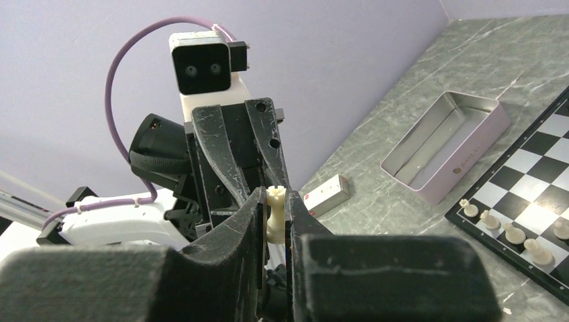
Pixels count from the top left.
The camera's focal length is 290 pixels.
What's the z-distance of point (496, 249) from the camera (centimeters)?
It's roughly 36.5 centimeters from the lens.
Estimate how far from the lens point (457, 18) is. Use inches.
About 28.6 inches.
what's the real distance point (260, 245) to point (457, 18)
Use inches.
Straight line: 33.3 inches.
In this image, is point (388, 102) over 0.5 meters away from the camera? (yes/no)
yes
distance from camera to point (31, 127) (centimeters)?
Approximately 60.8 centimeters.
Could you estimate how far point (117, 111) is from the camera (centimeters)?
Around 64.1 centimeters.
